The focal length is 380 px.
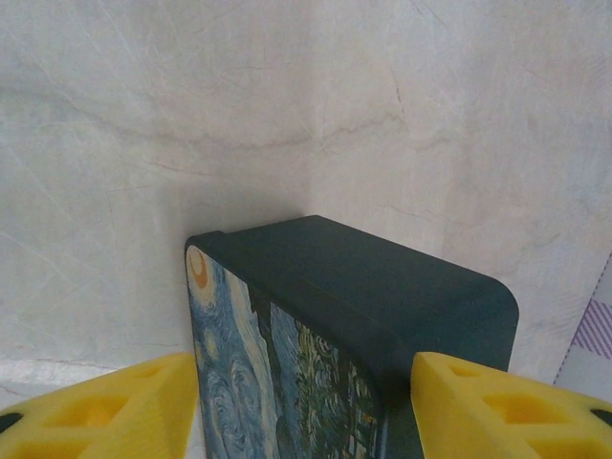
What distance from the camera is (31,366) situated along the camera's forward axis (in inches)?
6.30

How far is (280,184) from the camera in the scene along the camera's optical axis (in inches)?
8.22

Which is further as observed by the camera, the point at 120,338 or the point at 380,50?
the point at 380,50

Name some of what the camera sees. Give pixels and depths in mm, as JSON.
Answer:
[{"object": "box", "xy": [363, 295], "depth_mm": 126}]

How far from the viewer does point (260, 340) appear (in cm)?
13.9

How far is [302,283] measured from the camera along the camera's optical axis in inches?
5.40

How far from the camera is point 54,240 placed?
15.3cm

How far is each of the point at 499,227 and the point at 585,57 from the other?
0.199 metres

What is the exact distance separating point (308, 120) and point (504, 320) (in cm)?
13.8

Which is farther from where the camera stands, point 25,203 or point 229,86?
point 229,86

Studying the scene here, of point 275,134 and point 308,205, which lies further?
point 308,205

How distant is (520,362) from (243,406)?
1.579 ft

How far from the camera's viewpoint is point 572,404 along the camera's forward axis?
0.065 metres

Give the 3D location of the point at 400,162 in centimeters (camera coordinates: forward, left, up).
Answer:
(26.1, -6.9, 4.8)

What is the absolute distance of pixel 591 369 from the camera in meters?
0.643

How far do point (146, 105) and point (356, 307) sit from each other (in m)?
0.121

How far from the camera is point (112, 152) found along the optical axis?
0.156 m

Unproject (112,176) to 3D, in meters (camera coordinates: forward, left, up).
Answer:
(0.159, 0.080, 0.023)
